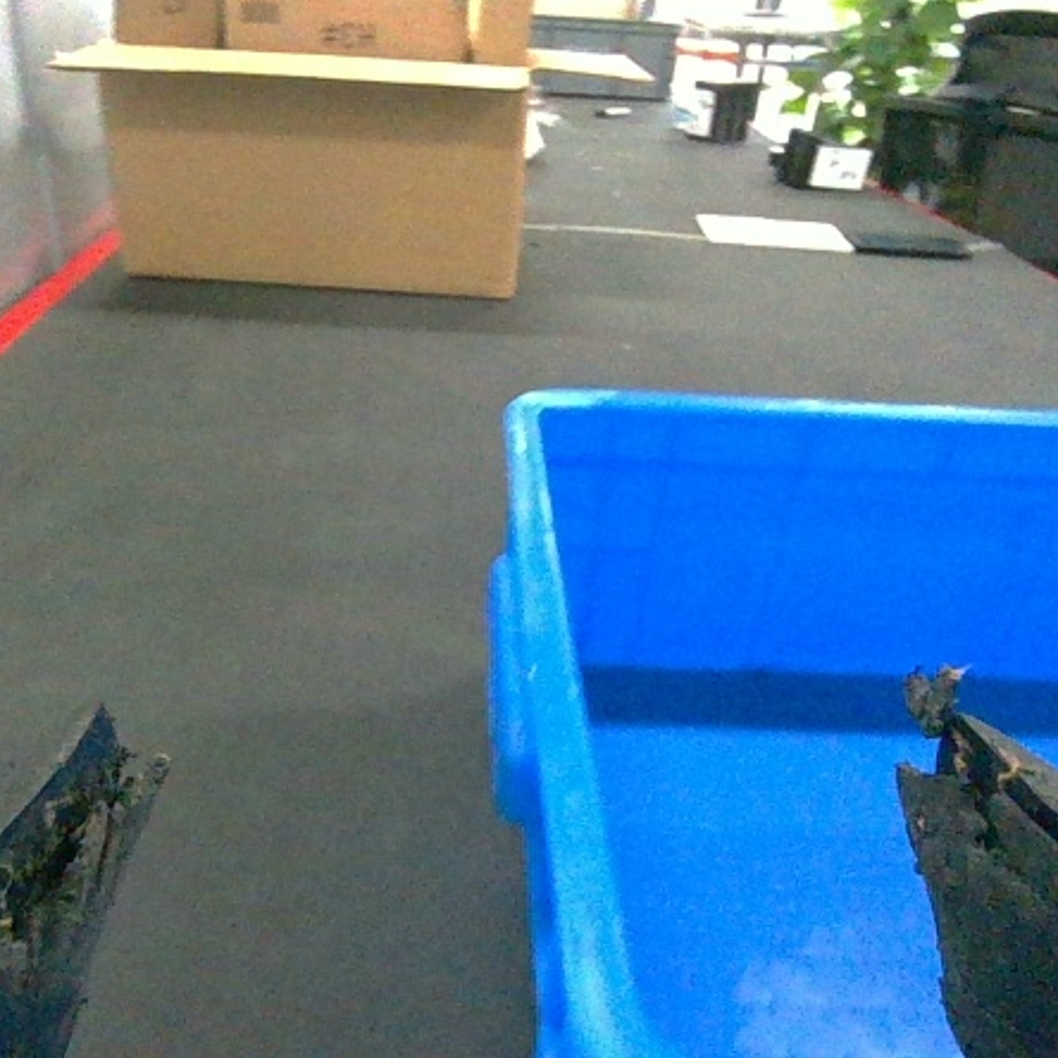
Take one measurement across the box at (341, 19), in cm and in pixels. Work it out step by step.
Actual span ~ 26.8 cm
Edges: (226, 13), (468, 26)
Span in the image = sqrt((468 - 226)**2 + (26 - 13)**2) = 242 px
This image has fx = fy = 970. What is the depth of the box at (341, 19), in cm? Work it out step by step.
Distance from the camera = focal length * actual span / span in the image = 970 * 26.8 / 242 = 107.4 cm
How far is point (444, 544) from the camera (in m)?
0.690
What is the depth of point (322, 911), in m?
0.422
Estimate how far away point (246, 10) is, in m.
1.058
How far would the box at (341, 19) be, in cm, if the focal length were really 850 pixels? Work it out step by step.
Distance from the camera = focal length * actual span / span in the image = 850 * 26.8 / 242 = 94.1 cm
